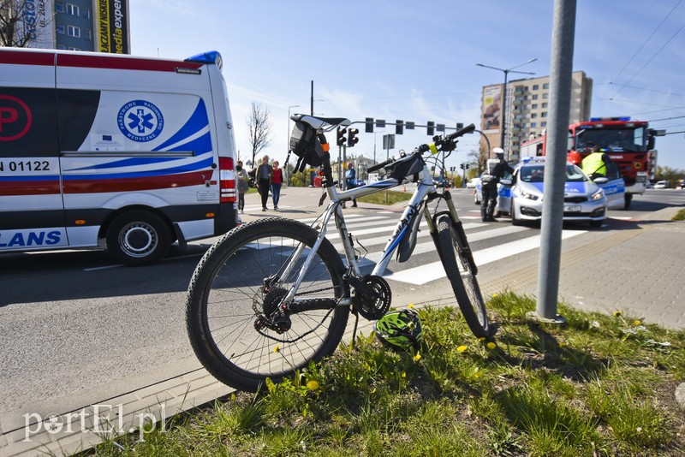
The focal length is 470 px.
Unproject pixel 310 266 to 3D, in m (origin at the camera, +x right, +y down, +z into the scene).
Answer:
(-0.18, 0.21, 2.58)

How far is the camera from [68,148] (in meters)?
5.92

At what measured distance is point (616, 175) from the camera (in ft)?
50.4

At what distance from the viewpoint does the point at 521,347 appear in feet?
9.96

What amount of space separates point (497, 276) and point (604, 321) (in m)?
2.15

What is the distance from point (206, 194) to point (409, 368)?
4678 millimetres

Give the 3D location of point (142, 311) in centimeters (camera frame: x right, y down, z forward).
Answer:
(-183, 75, 432)

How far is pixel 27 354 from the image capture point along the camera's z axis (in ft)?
10.7

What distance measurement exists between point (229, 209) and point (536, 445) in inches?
216

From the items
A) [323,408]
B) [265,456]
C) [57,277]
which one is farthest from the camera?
[57,277]

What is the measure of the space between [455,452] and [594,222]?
1116cm

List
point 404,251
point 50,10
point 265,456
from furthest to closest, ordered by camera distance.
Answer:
point 50,10, point 404,251, point 265,456

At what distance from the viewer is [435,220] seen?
10.2 ft

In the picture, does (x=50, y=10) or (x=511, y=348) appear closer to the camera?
(x=511, y=348)

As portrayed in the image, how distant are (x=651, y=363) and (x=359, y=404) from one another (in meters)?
1.79

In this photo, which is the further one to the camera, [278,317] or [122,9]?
[122,9]

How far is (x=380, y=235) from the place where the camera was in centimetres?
969

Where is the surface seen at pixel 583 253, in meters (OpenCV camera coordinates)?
(3.59, 0.38, 7.05)

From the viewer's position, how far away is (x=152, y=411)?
232cm

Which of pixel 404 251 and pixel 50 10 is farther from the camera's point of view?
pixel 50 10

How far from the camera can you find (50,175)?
5.88m

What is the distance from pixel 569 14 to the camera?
3.27 meters

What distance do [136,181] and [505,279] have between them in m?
4.81
